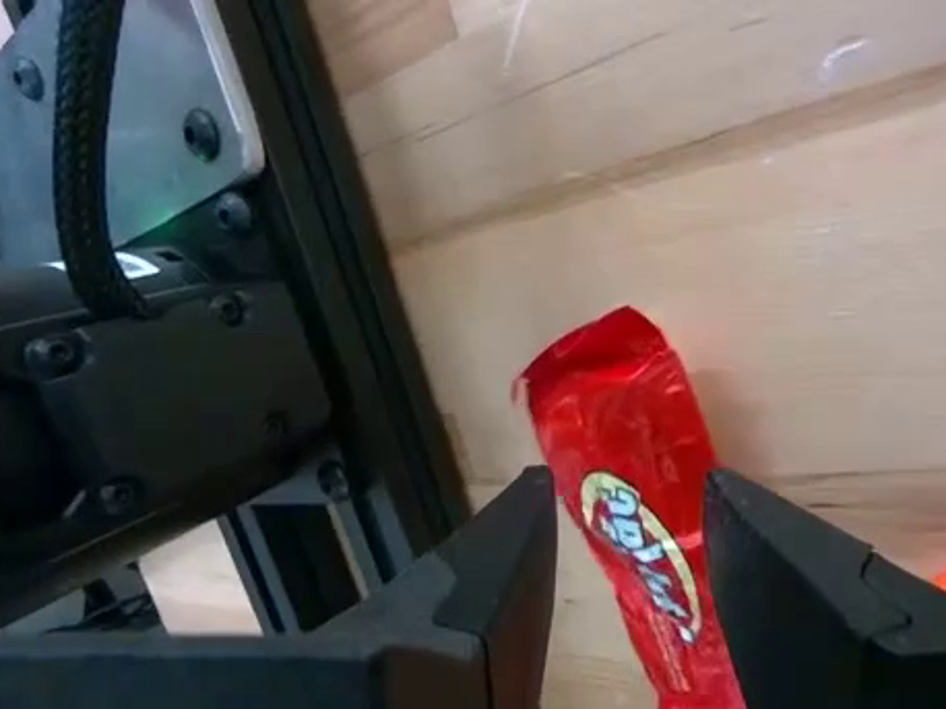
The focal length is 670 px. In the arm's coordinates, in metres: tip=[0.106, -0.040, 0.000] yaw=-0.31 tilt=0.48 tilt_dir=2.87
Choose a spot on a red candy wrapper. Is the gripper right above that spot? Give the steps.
Red candy wrapper: pixel (616, 416)
Where the gripper would land: (647, 476)
Error right in the image: about -0.006 m
Error up in the image: about 0.010 m
Image right, in the arm's axes = (cos(yaw), sin(yaw)) = (cos(-0.31), sin(-0.31)) = (0.952, -0.305)
Image up, in the arm's axes = (-sin(yaw), cos(yaw)) = (0.305, 0.952)
Move = error right * image right + error up * image up = -0.006 * (0.952, -0.305) + 0.010 * (0.305, 0.952) = (-0.003, 0.011) m
Goal = tip + move = (0.106, -0.040) + (-0.003, 0.011) = (0.103, -0.029) m
Distance to move = sqrt((-0.003)^2 + 0.011^2) = 0.011 m
Lined up (within 0.02 m)? 0.011 < 0.02, so yes
